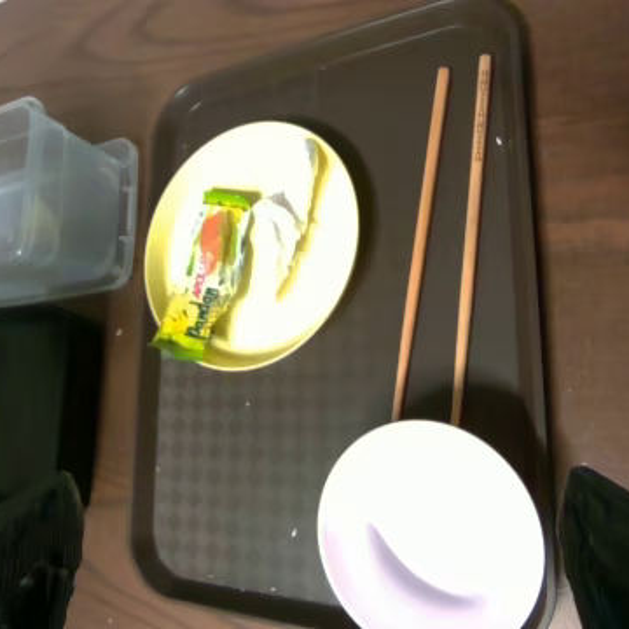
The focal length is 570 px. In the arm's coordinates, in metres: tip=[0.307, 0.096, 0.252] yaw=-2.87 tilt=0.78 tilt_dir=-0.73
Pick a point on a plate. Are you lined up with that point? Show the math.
Plate: pixel (428, 521)
Going straight down, the gripper lands at: (514, 464)
Error right in the image ≈ -0.056 m
Error up in the image ≈ -0.035 m
Image right, in the arm's axes = (cos(yaw), sin(yaw)) = (cos(-2.87), sin(-2.87)) = (-0.963, -0.268)
Image up, in the arm's axes = (-sin(yaw), cos(yaw)) = (0.268, -0.963)
Move = error right · image right + error up · image up = -0.056 · (-0.963, -0.268) + (-0.035) · (0.268, -0.963) = (0.045, 0.049) m
Target = tip + move = (0.307, 0.096) + (0.045, 0.049) = (0.352, 0.145) m
Distance to move = √(0.045² + 0.049²) = 0.067 m
Lined up (within 0.02 m)? 0.067 ≥ 0.02, so no
